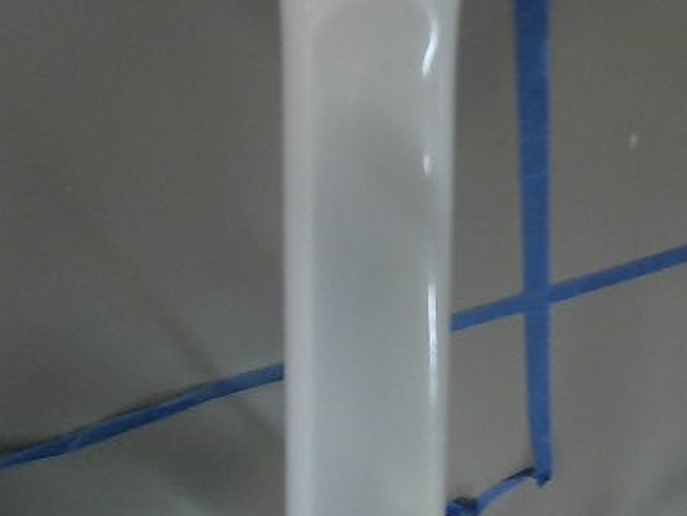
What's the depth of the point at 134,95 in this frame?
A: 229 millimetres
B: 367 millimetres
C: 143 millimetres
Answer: A
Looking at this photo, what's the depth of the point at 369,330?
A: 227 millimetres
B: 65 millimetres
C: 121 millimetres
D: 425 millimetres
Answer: C
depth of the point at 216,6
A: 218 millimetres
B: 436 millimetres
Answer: A
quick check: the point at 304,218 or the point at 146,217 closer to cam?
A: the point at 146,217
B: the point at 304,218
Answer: B
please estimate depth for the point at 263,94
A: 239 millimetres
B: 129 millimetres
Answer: A
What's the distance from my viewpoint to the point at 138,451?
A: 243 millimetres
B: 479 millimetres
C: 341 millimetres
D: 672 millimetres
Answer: C
